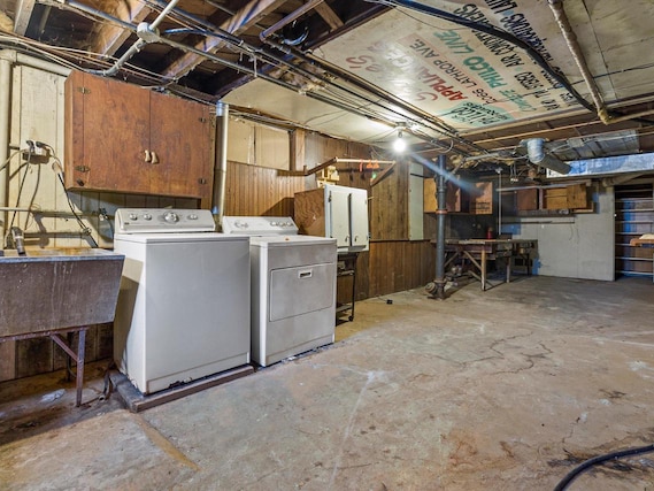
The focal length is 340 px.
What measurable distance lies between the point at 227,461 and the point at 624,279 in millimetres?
9048

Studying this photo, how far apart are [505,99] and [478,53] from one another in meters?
1.03

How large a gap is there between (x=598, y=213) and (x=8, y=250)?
9644 mm

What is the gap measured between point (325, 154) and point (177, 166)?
7.58 ft

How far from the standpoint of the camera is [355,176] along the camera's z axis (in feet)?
16.7

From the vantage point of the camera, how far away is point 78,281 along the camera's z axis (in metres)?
1.85

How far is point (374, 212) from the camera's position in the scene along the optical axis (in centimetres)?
531

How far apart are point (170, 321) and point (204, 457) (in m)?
0.88

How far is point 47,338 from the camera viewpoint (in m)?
2.57

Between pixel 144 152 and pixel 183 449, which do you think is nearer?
pixel 183 449

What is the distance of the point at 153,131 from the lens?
8.57 ft

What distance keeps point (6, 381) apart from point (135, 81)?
251 centimetres

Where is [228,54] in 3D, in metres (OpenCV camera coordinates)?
(-0.81, -1.56, 2.78)

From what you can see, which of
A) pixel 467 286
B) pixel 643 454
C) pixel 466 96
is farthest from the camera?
pixel 467 286

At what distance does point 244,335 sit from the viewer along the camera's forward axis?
8.52ft

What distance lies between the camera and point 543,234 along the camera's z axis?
323 inches

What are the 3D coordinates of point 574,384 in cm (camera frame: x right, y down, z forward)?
(175, 98, 238)

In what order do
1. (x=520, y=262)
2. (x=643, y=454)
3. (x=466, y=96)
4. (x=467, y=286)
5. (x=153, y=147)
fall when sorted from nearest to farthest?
(x=643, y=454)
(x=153, y=147)
(x=466, y=96)
(x=467, y=286)
(x=520, y=262)

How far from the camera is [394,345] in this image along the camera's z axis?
320cm

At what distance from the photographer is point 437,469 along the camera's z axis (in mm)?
1550

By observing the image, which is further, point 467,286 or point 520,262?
point 520,262

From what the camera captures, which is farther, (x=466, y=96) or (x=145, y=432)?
(x=466, y=96)

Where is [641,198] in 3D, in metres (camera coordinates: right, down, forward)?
(7.34, -1.10, 7.84)
